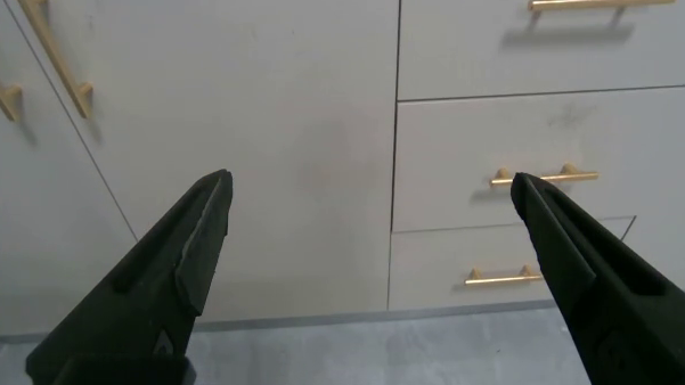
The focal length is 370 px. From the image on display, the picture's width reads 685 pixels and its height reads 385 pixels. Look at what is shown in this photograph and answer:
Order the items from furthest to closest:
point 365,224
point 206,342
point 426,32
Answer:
point 206,342 → point 365,224 → point 426,32

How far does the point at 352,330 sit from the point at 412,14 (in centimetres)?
60.7

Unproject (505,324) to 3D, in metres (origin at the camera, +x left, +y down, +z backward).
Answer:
(-0.326, 0.263, -0.740)

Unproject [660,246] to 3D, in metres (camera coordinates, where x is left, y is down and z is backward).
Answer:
(-0.528, 0.090, -0.611)

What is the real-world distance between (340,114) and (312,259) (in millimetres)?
248

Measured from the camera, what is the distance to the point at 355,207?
0.522 metres

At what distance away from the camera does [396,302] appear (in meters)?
0.657

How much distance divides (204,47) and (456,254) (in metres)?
0.453

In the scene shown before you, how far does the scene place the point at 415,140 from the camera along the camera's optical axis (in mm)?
462

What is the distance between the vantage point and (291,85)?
0.416 metres

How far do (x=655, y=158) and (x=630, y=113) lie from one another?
9.7cm

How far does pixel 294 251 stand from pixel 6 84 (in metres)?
0.393

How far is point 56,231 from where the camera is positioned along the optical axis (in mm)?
549

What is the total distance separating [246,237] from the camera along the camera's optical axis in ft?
1.828

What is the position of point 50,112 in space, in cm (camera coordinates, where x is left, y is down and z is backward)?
(33.3, -9.2, -43.1)

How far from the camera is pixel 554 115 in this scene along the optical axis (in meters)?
0.452

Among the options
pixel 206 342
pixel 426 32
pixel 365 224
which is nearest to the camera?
pixel 426 32

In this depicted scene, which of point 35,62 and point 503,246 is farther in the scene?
point 503,246

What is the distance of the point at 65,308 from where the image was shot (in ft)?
2.200

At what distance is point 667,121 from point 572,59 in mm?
176

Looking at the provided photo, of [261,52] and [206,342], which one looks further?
[206,342]

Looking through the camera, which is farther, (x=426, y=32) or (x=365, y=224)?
(x=365, y=224)

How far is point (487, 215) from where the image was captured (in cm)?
54.2
